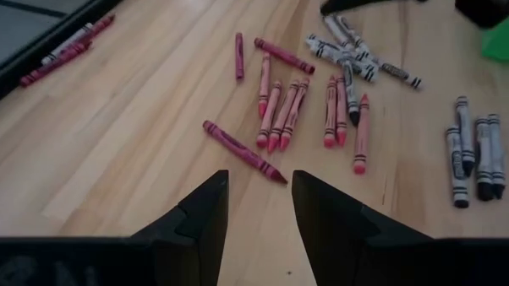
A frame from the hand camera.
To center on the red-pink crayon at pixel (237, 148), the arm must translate left.
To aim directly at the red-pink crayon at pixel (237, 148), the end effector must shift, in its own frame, down.
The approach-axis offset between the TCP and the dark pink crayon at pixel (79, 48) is 242 millimetres.
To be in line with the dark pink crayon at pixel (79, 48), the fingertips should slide 202 millimetres left.
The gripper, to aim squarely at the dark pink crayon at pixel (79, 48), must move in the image up.
